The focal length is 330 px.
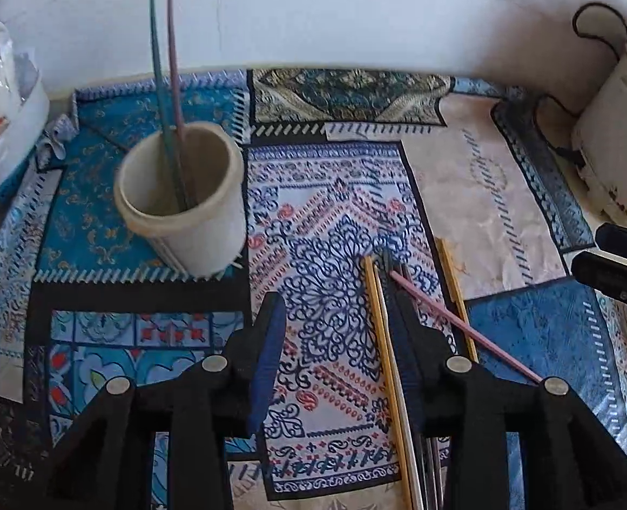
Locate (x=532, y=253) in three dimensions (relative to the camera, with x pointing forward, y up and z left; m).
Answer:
(0.310, -0.005, -0.241)

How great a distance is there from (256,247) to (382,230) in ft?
0.38

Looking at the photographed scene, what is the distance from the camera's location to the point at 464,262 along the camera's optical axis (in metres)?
0.30

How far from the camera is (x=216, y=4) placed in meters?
0.26

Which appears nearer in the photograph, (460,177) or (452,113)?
(460,177)

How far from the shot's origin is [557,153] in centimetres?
36.1

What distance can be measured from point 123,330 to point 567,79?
652 millimetres

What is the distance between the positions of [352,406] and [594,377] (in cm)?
27.5

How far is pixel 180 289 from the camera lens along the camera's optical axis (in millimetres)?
267

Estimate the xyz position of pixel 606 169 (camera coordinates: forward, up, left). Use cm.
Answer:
(30.7, 10.3, -39.6)

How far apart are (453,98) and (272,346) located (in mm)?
409

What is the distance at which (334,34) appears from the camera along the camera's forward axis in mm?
308

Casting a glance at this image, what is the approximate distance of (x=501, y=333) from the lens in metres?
0.27

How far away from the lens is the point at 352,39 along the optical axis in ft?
1.04

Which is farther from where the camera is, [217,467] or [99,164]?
[99,164]

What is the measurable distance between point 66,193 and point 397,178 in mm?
372

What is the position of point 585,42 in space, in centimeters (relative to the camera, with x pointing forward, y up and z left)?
(28.1, 29.5, -39.2)

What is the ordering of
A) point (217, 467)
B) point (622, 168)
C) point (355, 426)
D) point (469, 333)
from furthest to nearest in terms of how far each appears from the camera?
point (622, 168) → point (469, 333) → point (355, 426) → point (217, 467)

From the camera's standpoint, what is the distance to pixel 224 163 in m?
0.22

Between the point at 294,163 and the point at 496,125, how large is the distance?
0.995ft

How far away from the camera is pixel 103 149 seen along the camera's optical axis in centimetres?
32.2

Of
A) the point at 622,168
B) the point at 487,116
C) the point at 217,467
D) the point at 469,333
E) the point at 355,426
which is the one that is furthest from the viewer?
the point at 487,116
